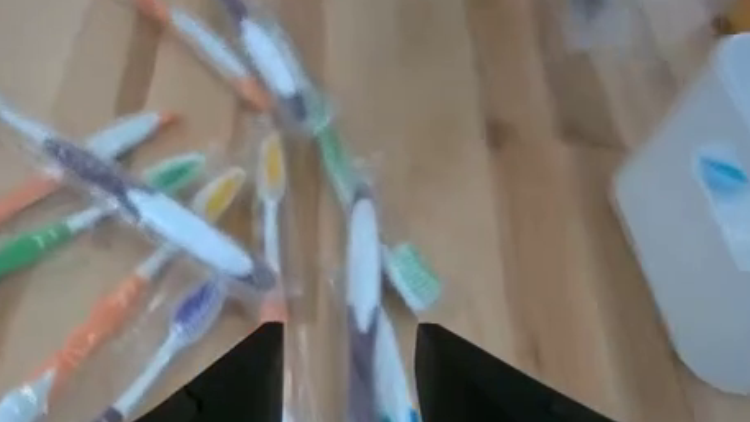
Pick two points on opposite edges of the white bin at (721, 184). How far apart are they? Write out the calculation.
True span ~ 14.4 cm
Opposite edges: (719, 43), (719, 388)
Span in pixels = 388 - 43 = 345 px
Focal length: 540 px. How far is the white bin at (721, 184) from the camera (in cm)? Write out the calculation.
Depth = focal length * true span / span in pixels = 540 * 14.4 / 345 = 22.5 cm
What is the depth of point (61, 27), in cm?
28.2
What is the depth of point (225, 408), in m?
0.07
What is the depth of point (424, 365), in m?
0.10
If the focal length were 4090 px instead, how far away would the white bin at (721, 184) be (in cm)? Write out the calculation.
Depth = focal length * true span / span in pixels = 4090 * 14.4 / 345 = 170.7 cm
